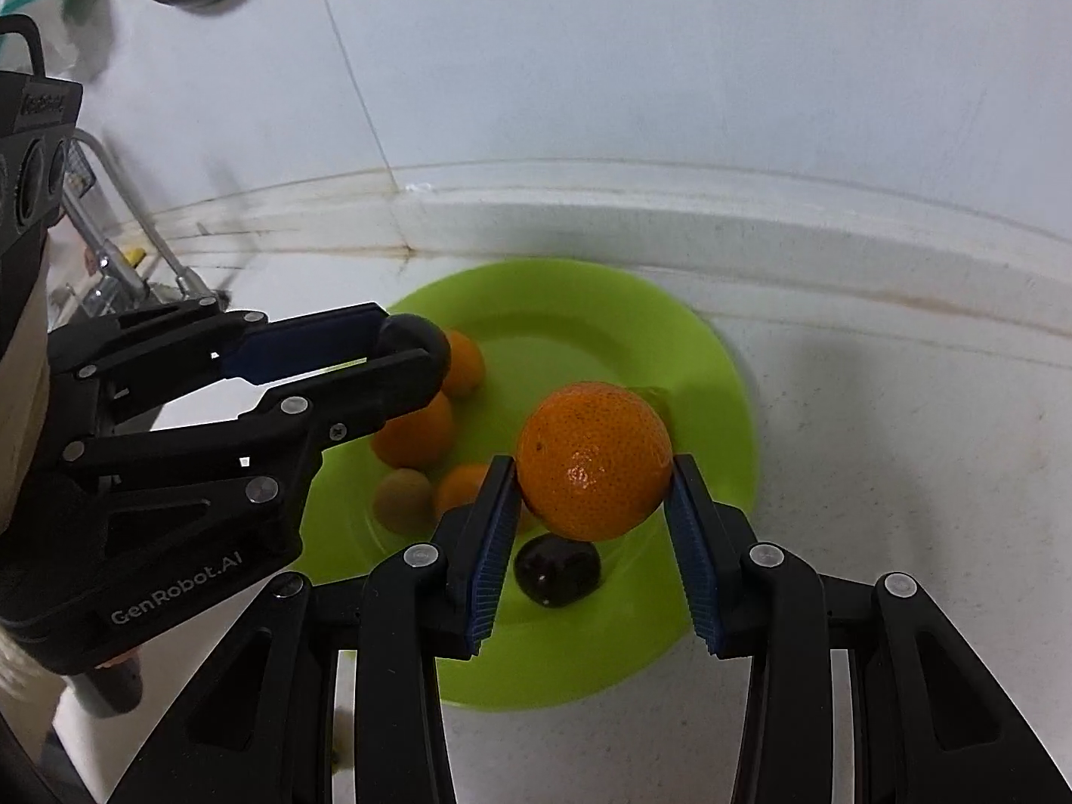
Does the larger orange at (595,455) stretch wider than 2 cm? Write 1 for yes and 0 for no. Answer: 1
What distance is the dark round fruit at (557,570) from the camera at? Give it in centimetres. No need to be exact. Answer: 14
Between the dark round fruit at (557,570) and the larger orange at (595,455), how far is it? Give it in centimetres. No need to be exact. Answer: 7
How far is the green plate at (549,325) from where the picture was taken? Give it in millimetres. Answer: 241
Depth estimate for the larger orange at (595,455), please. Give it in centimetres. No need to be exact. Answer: 10
